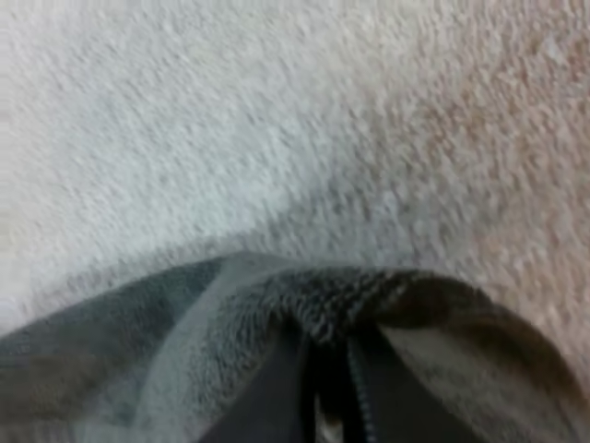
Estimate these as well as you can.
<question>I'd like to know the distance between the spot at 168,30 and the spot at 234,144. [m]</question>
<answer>About 0.050 metres.</answer>
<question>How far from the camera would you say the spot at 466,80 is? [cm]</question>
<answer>About 16.6 centimetres.</answer>
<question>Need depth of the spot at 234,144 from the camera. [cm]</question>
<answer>Estimated at 21.0 centimetres.</answer>
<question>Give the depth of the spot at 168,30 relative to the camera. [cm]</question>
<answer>Roughly 21.3 centimetres.</answer>
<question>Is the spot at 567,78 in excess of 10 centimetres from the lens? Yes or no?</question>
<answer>yes</answer>
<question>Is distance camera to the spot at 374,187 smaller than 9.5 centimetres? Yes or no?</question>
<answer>no</answer>
